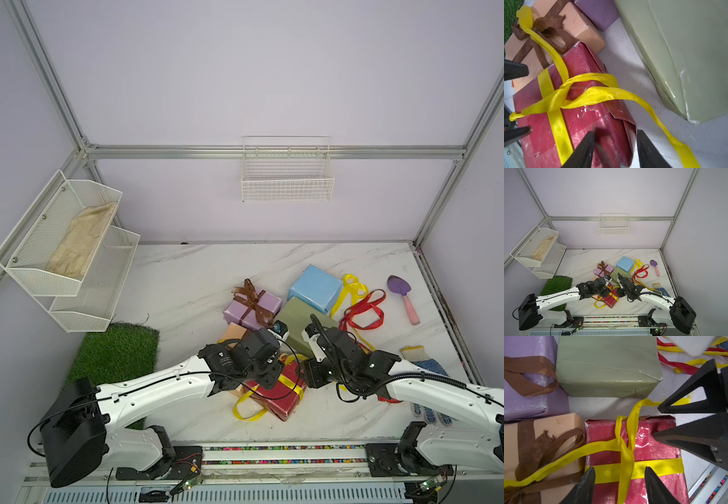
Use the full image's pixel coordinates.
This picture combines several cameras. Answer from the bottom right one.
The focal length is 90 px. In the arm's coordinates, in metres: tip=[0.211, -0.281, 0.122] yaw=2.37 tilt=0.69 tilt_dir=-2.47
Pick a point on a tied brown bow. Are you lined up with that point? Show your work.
Tied brown bow: at (537, 446)
Where the gripper would land if lowered vertically: (620, 467)
Gap right in the picture: about -0.106 m
Gap up in the picture: about 0.023 m
Picture right, in the arm's axes = (cos(yaw), sin(yaw)) = (cos(2.37), sin(2.37)) = (-0.717, 0.697)
Picture up, in the arm's axes = (-sin(yaw), cos(yaw)) = (-0.697, -0.717)
Move = gap right * picture right + gap up * picture up = -0.106 * (-0.717, 0.697) + 0.023 * (-0.697, -0.717) = (0.060, -0.090) m
Target = tip + move = (0.211, -0.281) + (0.060, -0.090) = (0.271, -0.371) m
Distance to move = sqrt(0.060^2 + (-0.090)^2) = 0.108 m
Lined up (within 0.02 m)? 0.108 >= 0.02, so no
